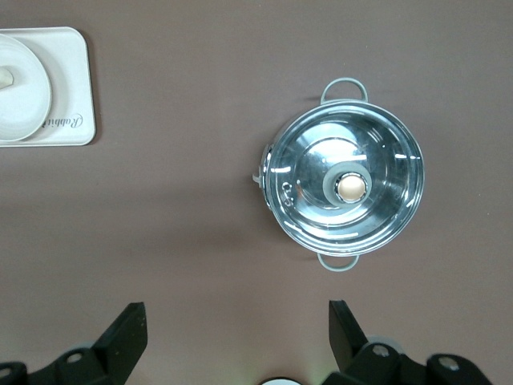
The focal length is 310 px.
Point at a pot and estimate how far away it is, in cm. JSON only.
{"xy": [339, 178], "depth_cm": 43.1}
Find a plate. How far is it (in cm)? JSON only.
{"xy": [26, 100], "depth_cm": 61.4}
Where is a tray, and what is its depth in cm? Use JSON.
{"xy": [59, 47], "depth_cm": 59.2}
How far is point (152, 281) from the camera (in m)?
0.67
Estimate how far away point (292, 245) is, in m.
0.64
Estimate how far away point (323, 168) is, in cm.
55.8
